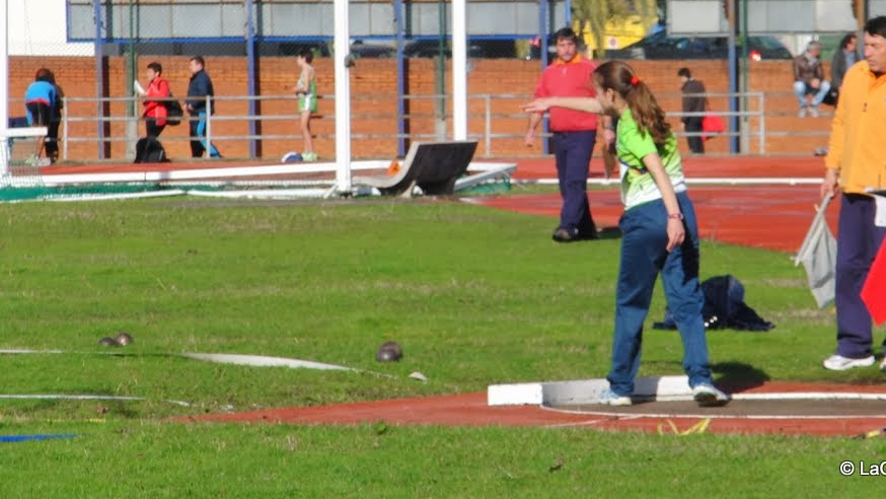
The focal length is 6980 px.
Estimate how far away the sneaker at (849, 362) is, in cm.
3360.0
